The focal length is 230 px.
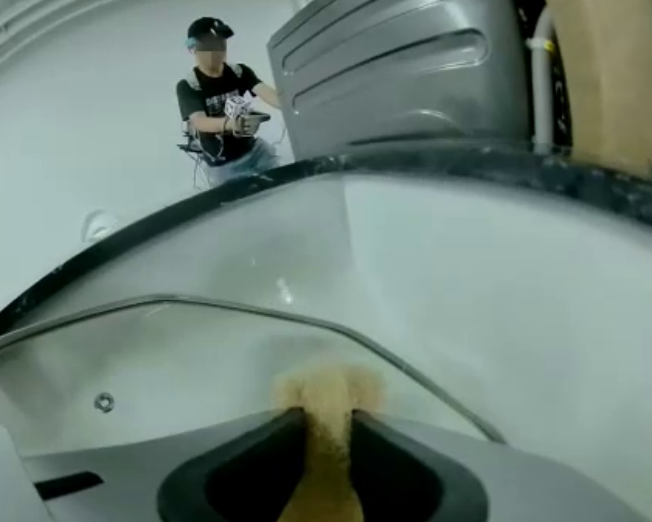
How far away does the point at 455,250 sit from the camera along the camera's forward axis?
0.12 metres

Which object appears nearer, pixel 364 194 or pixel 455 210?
pixel 455 210

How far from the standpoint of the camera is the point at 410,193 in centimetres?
13.5

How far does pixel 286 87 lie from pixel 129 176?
141.2cm

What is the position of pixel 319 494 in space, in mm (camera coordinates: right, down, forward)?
(-3, 114, 82)

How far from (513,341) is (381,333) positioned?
0.09 meters

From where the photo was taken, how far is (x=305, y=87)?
454 millimetres

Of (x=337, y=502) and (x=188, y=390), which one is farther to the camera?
(x=188, y=390)

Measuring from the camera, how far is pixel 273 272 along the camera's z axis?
172mm

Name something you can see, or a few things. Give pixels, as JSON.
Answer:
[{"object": "tan sponge", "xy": [317, 505]}]

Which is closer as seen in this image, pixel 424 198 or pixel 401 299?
pixel 424 198

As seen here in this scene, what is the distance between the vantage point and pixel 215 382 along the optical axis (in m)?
0.13

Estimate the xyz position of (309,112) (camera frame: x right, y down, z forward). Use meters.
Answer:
(-0.034, -0.323, 0.481)

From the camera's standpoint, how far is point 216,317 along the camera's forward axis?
152 mm

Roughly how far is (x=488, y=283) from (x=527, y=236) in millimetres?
30

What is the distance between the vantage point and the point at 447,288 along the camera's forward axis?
0.12m

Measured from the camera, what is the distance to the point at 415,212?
0.14 metres

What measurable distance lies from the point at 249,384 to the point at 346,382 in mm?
68
